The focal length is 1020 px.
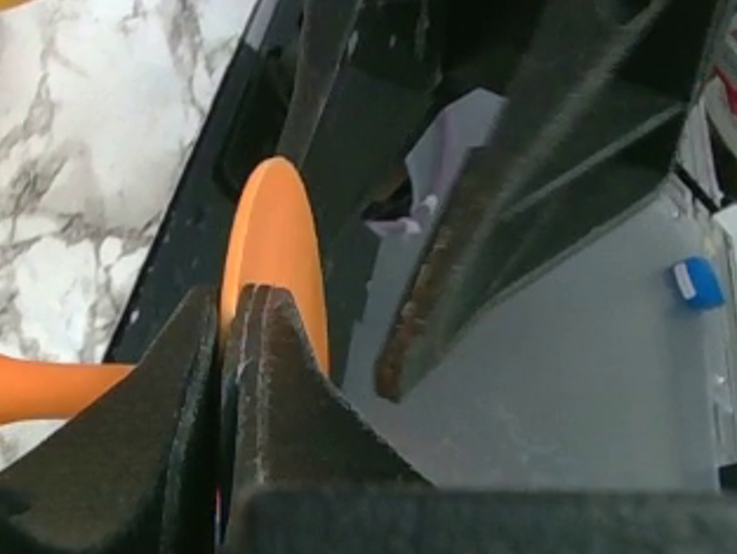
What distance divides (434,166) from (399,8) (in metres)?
0.474

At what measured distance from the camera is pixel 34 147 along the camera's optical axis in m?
0.426

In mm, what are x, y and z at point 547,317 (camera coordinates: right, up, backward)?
(121, -26, -716)

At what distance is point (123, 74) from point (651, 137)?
1.112 feet

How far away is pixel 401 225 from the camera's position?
618mm

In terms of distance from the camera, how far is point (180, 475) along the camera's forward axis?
0.081 m

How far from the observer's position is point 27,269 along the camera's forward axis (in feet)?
1.318

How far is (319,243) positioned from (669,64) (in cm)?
7.4

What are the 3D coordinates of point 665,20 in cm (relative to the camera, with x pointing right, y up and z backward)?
(5.3, 4.6, -18.5)

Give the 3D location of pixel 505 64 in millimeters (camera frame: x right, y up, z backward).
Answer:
(30, 47, -225)

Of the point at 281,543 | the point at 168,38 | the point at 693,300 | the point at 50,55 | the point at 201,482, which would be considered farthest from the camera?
the point at 693,300

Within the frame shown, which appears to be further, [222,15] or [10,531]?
[222,15]

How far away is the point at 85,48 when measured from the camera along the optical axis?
1.547 ft

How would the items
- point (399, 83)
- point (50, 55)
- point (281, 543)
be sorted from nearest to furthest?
point (281, 543) < point (399, 83) < point (50, 55)

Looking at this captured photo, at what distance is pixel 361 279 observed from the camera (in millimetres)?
568

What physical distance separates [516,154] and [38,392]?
9.0 cm

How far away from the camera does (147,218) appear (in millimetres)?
463

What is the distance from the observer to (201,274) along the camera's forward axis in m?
0.480

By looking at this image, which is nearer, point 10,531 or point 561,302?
point 10,531

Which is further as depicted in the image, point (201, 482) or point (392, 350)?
point (392, 350)

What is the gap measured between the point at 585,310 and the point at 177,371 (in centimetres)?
68.4

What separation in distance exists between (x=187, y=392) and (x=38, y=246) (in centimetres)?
33.3

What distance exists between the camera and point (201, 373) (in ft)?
0.349
